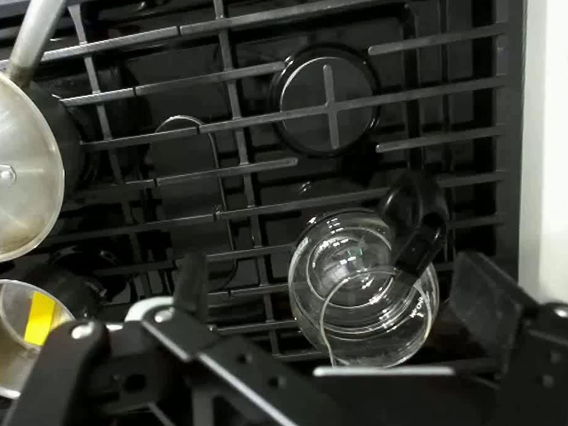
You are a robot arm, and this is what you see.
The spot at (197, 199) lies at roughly 55.0 centimeters from the camera.
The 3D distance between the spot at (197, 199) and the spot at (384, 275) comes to 23.5 centimeters.
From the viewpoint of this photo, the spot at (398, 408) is 8.9 centimeters away.
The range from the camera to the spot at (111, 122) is 50.5 centimeters.
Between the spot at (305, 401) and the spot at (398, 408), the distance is 2.1 centimeters.
